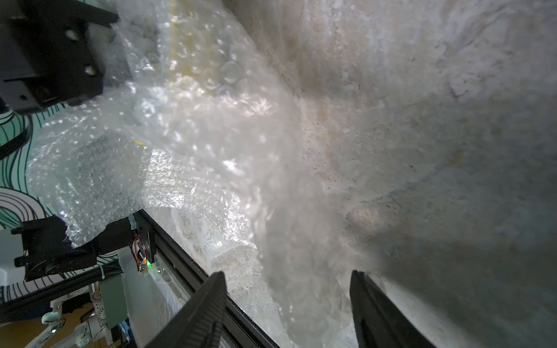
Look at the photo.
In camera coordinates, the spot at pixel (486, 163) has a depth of 2.9 inches.
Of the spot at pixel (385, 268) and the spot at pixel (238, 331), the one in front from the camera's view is the spot at pixel (385, 268).
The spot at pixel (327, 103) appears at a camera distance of 4.4 inches.
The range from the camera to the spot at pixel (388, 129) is 3.7 inches.
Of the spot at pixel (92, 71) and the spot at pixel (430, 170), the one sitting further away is the spot at pixel (92, 71).
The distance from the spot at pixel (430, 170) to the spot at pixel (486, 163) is 0.7 inches.
